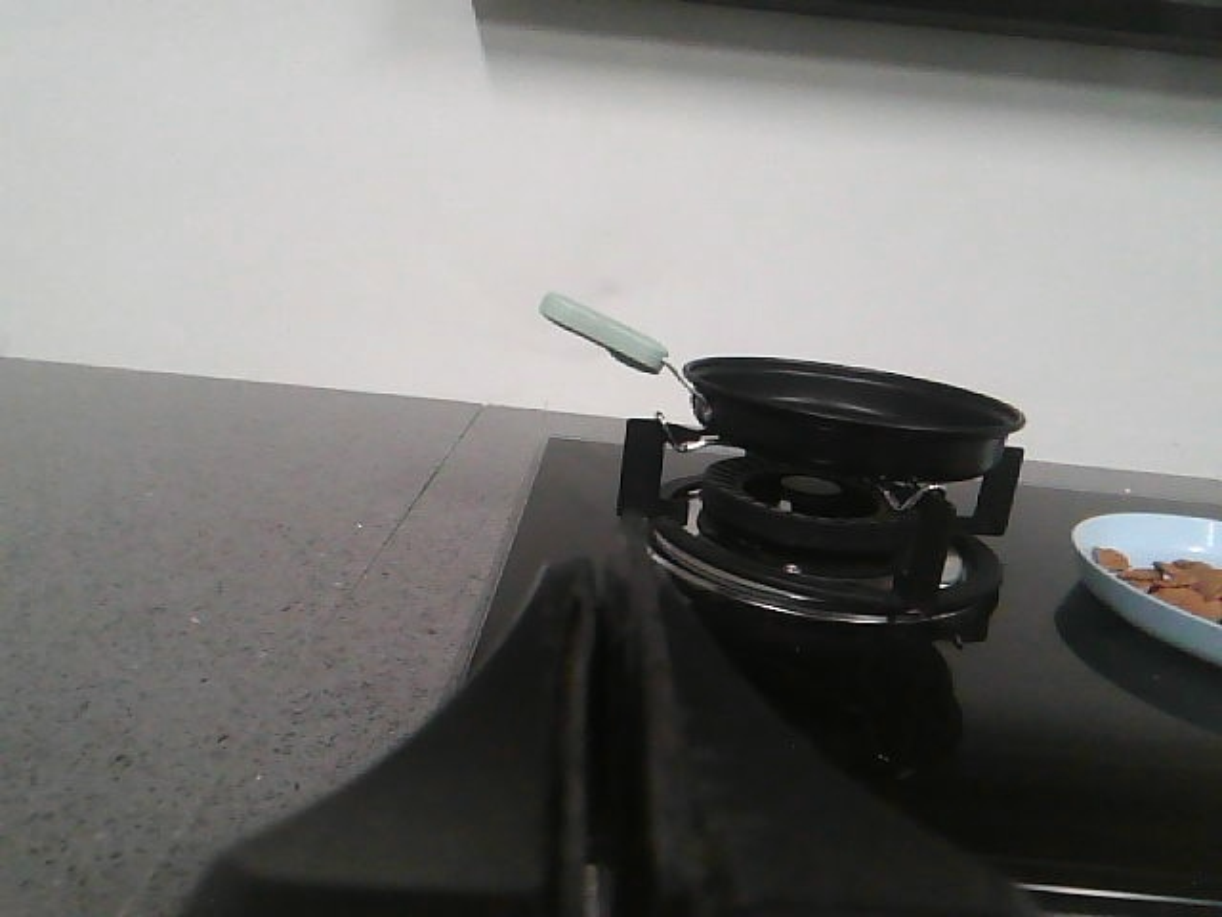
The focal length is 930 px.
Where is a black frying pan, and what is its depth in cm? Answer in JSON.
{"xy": [833, 419], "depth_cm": 39.1}
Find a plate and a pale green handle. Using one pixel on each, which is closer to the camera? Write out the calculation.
Plate: at (1148, 535), depth ≈ 53.0 cm
Pale green handle: at (634, 348), depth ≈ 41.2 cm
Comparison: 41.2 < 53.0
Closer: pale green handle
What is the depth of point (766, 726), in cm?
8.2
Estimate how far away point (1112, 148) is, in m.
0.70
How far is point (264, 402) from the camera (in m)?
0.70
